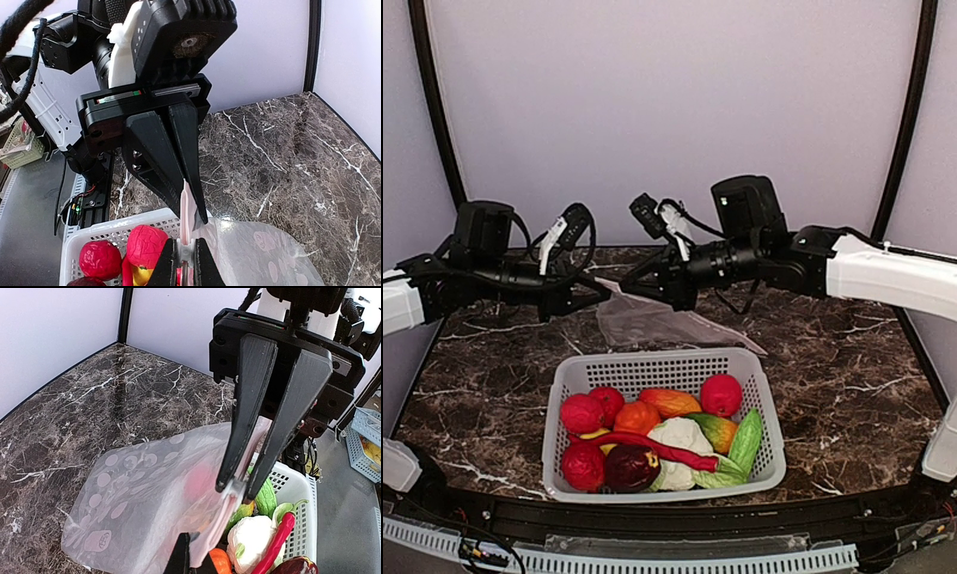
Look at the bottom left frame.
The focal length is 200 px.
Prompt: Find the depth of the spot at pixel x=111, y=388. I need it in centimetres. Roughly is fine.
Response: 56cm

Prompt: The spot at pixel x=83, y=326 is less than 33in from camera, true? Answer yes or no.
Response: yes

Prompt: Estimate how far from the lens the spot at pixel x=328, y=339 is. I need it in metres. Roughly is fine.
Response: 0.09m

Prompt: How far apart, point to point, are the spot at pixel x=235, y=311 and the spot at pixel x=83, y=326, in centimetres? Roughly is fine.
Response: 65cm

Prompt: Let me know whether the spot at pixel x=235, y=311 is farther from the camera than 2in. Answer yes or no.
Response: yes

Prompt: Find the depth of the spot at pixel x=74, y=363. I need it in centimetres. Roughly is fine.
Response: 62cm

